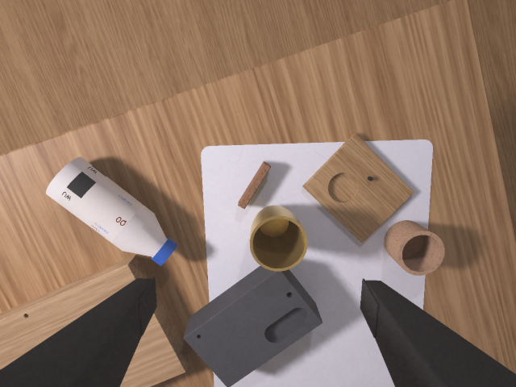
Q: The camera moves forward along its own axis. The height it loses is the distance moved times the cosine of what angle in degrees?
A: 11°
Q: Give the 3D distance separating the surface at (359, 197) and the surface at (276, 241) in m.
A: 0.108 meters
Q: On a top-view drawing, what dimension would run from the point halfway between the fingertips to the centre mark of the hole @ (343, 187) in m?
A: 0.105 meters
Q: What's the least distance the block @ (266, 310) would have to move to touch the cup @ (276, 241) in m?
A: 0.013 meters
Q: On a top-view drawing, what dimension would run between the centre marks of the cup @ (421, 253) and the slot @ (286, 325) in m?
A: 0.167 meters
